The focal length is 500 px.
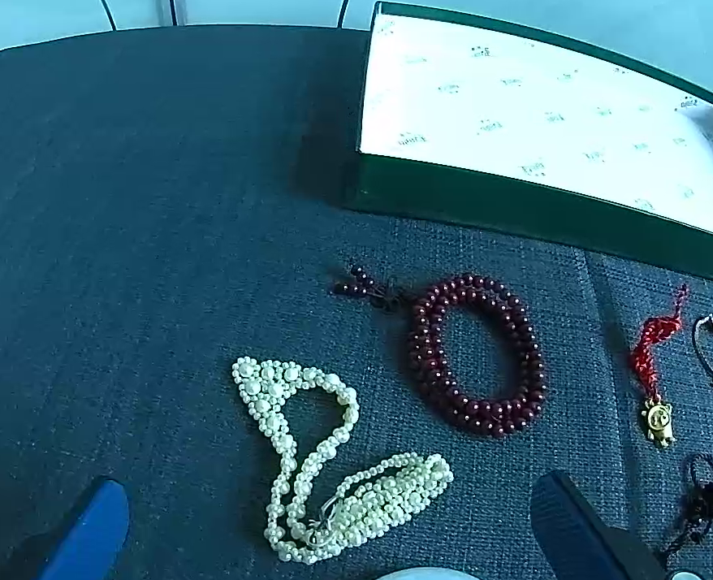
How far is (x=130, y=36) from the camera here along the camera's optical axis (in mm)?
364

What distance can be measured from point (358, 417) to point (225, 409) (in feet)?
0.162

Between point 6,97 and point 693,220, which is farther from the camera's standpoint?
point 6,97

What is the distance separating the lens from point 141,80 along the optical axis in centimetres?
31.3

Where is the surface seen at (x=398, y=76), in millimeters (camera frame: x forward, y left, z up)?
(325, -30, 149)

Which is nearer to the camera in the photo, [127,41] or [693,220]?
[693,220]

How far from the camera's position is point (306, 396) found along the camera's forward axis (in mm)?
181

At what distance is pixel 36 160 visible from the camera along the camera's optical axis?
10.10 inches

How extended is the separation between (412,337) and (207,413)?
0.084 m

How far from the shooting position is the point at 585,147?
0.301 meters

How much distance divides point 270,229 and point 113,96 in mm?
182

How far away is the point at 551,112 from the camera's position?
0.322 m

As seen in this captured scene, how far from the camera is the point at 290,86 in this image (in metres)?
0.310

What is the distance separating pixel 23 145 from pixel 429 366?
11.45 inches

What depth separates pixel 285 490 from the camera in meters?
0.154

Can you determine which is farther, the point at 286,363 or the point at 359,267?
the point at 359,267

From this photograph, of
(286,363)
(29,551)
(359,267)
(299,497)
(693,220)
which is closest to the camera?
(29,551)

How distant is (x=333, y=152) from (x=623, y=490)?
8.63 inches

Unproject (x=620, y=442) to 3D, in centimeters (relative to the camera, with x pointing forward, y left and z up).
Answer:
(17.9, -11.1, -6.0)

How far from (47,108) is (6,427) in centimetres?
24.6

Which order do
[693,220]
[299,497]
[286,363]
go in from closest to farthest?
[299,497]
[286,363]
[693,220]

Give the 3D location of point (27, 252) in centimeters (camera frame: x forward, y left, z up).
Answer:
(21.3, 16.6, 2.3)

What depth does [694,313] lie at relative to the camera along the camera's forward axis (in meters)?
0.226
